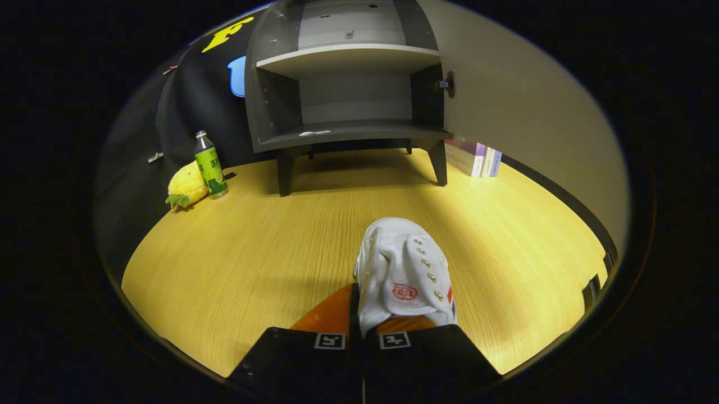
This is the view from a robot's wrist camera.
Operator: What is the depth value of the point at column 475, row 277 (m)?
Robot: 0.174 m.
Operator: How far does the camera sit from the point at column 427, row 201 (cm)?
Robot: 31.4 cm.
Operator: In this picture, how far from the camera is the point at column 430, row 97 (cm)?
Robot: 33.2 cm.
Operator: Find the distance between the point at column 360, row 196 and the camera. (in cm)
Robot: 34.1 cm.
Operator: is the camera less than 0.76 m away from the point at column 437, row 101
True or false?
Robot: True.
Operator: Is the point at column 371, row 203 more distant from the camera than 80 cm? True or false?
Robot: False.
